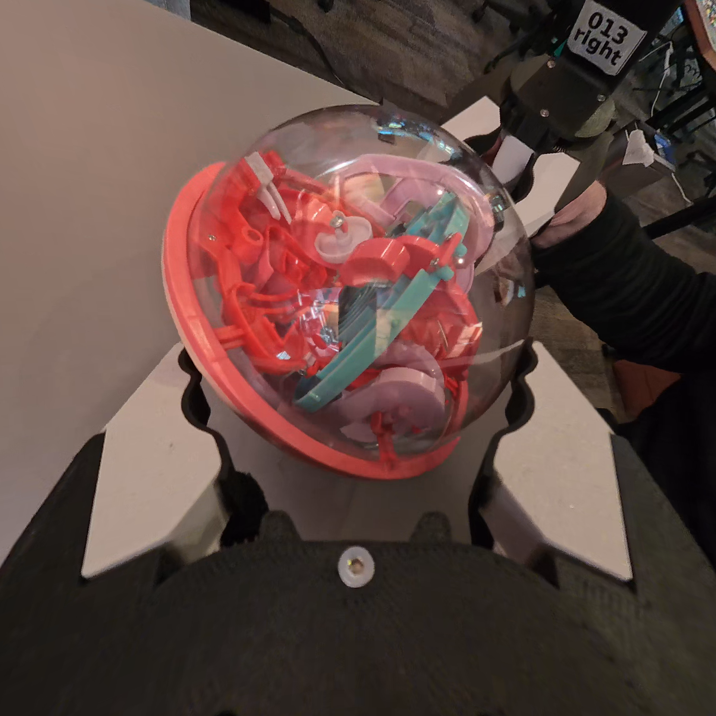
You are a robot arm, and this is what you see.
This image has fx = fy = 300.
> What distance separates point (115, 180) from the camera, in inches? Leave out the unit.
7.9
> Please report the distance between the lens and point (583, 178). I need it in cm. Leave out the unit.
19.1
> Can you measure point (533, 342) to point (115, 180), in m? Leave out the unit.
0.268
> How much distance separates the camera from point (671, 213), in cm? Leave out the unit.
266.3
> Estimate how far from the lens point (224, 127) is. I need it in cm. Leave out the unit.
24.0
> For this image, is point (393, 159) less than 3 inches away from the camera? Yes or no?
No
